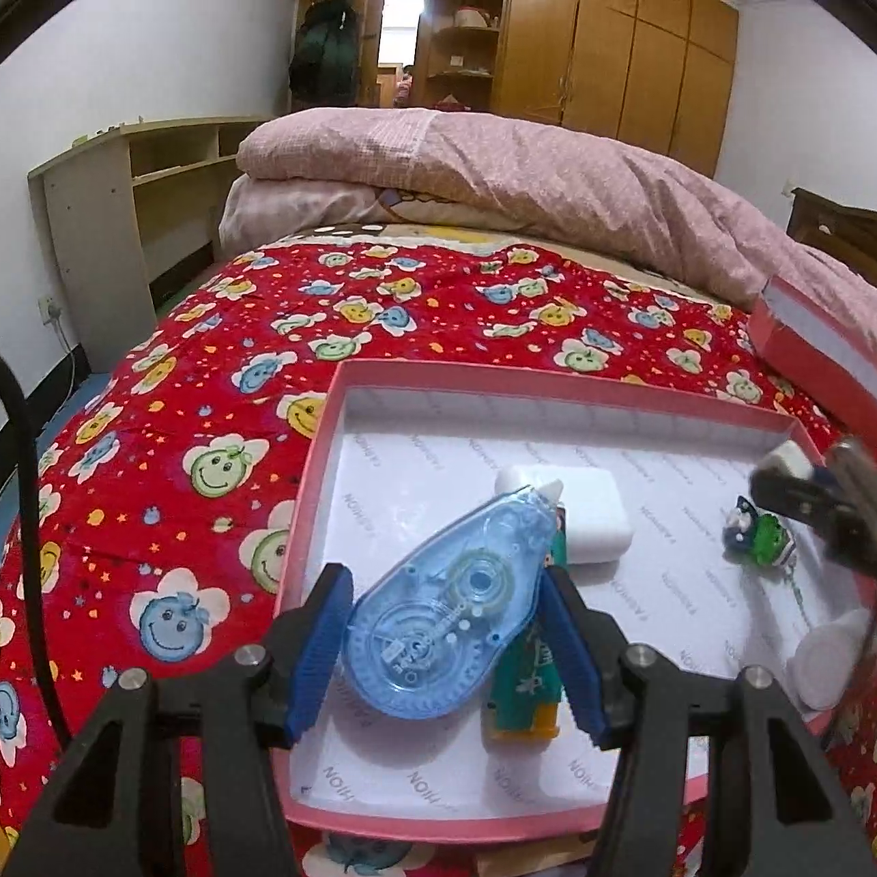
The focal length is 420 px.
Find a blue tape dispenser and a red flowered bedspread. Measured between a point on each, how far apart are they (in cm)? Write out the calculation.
Blue tape dispenser: at (433, 626), depth: about 10.5 cm
Red flowered bedspread: at (168, 488), depth: about 15.6 cm
Gap across the image: about 12.2 cm
Depth gap = 15.6 - 10.5 = 5.1 cm
Straight-line distance = sqrt(gap across the image^2 + depth gap^2) = sqrt(12.2^2 + 5.1^2) = 13.2 cm
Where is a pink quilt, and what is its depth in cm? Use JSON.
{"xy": [604, 195], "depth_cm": 52.8}
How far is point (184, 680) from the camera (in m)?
0.067
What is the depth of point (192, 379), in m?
0.213
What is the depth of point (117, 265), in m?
0.795
